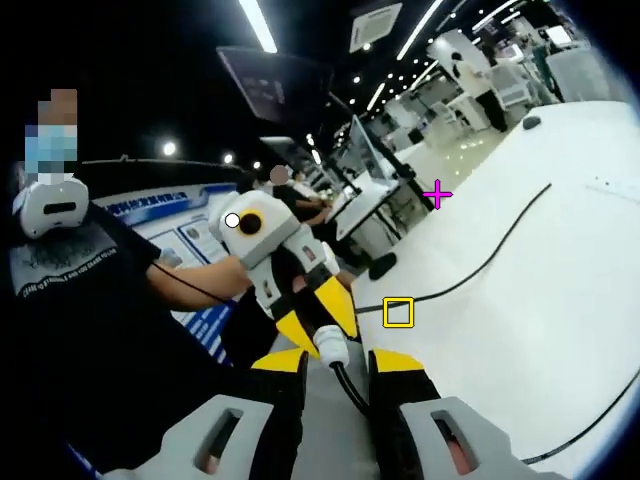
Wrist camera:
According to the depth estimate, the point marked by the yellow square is 0.42m from the camera.
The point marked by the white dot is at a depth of 0.18m.
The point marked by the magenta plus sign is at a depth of 1.86m.
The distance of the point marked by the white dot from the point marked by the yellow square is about 0.37m.
